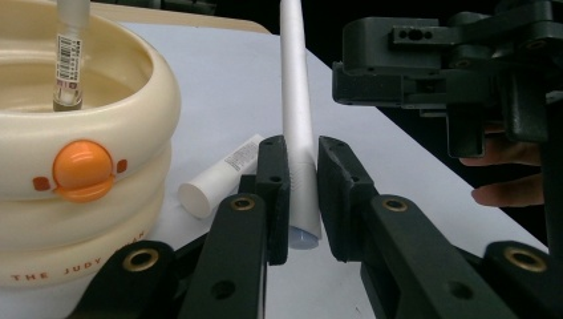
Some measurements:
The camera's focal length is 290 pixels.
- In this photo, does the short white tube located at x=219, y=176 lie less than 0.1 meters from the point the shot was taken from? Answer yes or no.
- no
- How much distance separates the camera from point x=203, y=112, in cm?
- 27 centimeters
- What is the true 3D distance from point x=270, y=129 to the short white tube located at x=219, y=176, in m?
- 0.11 meters
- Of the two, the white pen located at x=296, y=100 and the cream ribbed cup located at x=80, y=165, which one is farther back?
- the white pen
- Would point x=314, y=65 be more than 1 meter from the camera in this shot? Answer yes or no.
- no
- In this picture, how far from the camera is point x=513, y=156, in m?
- 0.17 meters
